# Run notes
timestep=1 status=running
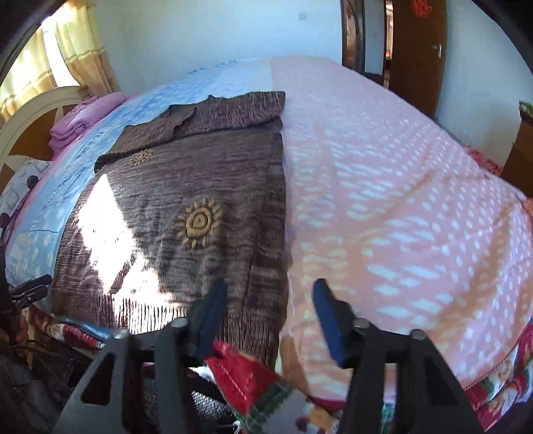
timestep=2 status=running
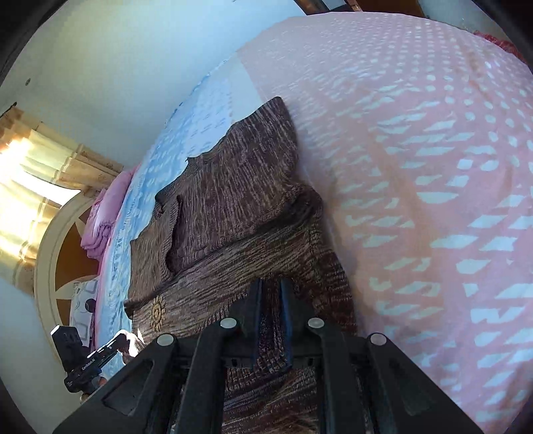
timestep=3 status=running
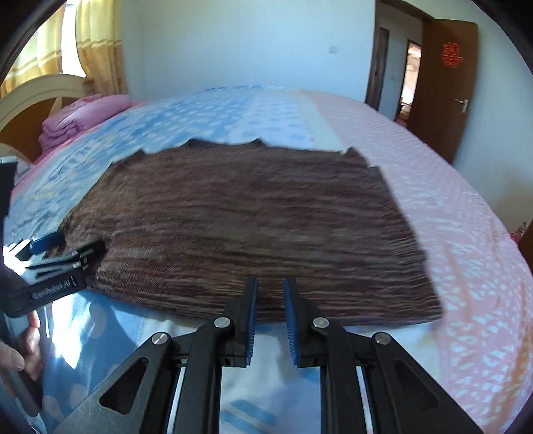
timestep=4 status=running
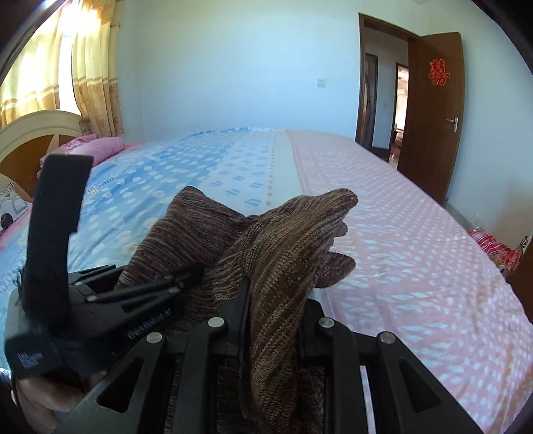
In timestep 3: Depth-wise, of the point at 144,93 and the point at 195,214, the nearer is the point at 195,214.
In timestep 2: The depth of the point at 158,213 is 33.7cm.
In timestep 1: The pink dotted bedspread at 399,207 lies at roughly 15.8cm from the camera.
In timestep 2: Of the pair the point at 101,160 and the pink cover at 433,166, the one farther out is the point at 101,160.
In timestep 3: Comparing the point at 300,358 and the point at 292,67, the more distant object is the point at 292,67.
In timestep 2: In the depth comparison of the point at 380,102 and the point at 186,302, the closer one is the point at 380,102.
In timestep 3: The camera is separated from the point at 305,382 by 9.0cm.
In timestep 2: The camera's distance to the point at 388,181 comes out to 10.6cm.
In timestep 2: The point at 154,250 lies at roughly 29.4cm from the camera.
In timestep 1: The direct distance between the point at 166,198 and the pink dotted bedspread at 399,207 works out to 24.6cm.
